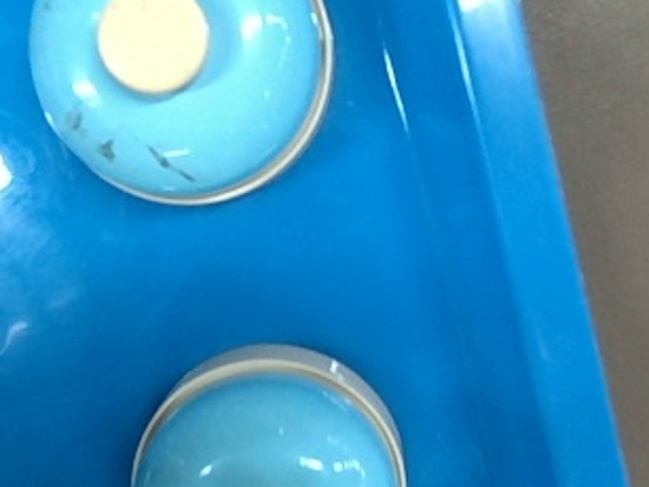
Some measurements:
Please tell me the depth of the spot at pixel <288, 375> as seen from the camera.
=> The camera is 0.177m from the spot at pixel <288, 375>.
Check the photo: how much farther is the spot at pixel <590, 53> than the spot at pixel <502, 39>?
=> Around 0.031m, I think.
How far apart are the spot at pixel <288, 375> and the spot at pixel <590, 53> in real space, point to point?
=> That's roughly 0.102m.
What's the distance between the spot at pixel <288, 441> and the spot at pixel <341, 305>?
=> Approximately 0.042m.
What's the camera depth reading for the spot at pixel <341, 305>?
=> About 0.196m.
